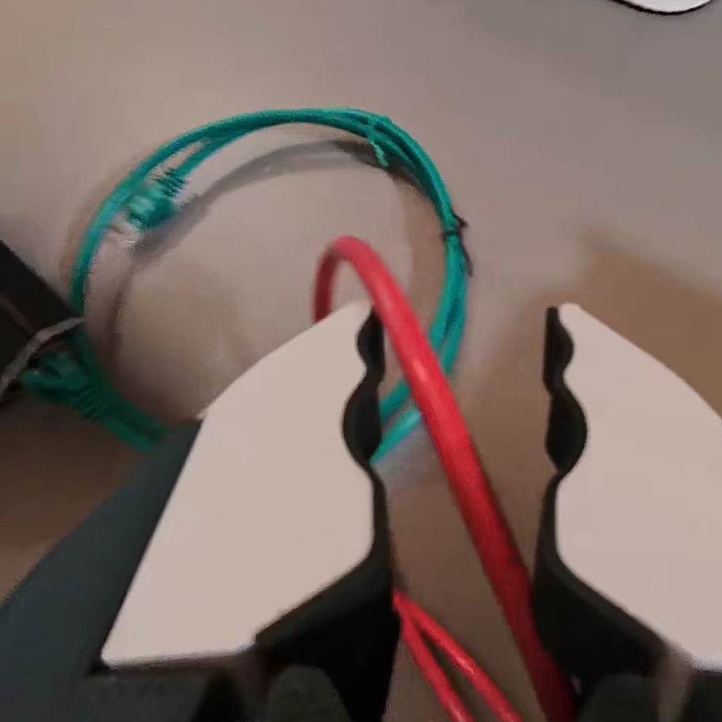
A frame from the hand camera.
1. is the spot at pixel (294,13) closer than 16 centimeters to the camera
No
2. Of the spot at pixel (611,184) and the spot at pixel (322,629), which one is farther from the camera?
spot at pixel (611,184)
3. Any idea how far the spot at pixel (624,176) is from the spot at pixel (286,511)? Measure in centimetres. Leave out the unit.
24.3
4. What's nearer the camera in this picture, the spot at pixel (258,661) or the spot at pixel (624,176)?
spot at pixel (258,661)
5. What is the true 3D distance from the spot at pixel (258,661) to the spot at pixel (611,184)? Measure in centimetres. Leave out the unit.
25.6
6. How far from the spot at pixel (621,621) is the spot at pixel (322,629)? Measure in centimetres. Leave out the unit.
3.2
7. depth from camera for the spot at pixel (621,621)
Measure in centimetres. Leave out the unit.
6.4
